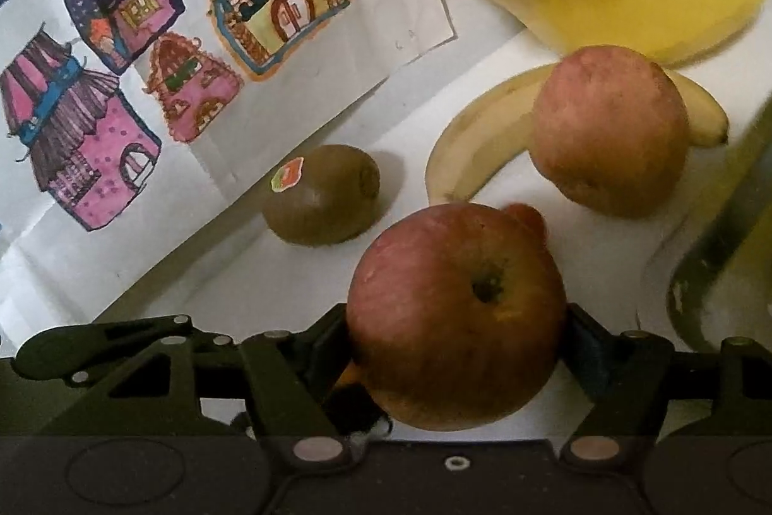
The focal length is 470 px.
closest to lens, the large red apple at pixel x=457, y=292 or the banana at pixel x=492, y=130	The large red apple.
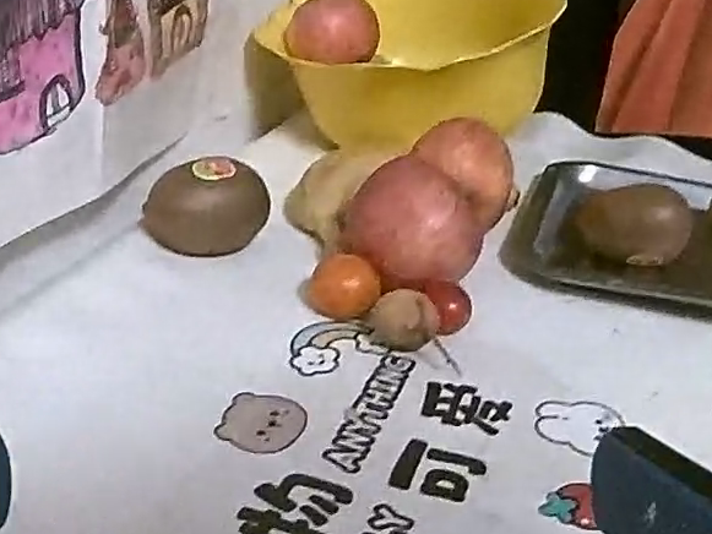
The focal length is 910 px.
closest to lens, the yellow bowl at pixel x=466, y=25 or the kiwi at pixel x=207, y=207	The kiwi.
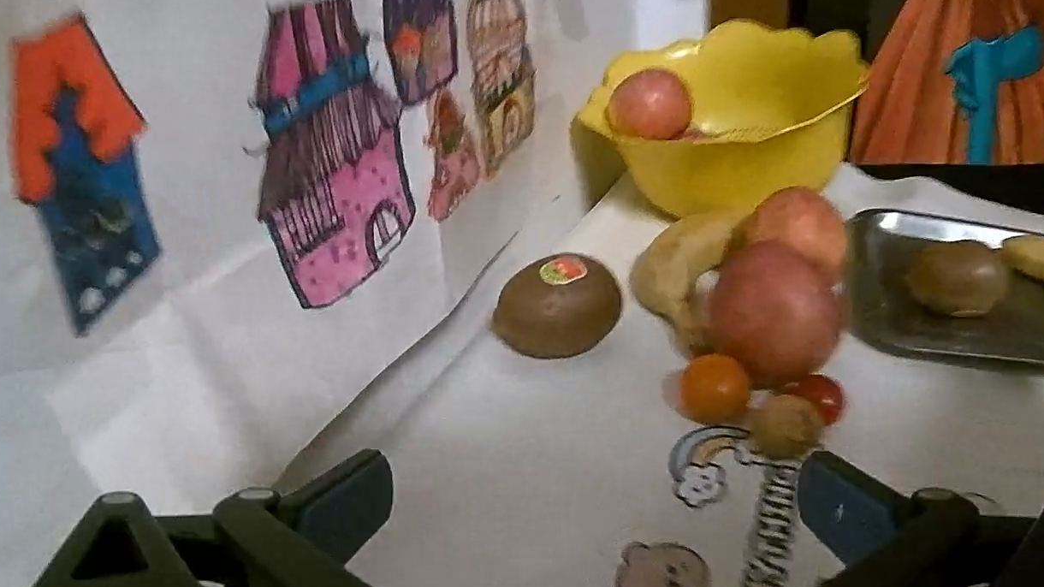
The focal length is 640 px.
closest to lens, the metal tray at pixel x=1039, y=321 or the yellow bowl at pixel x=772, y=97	The metal tray.
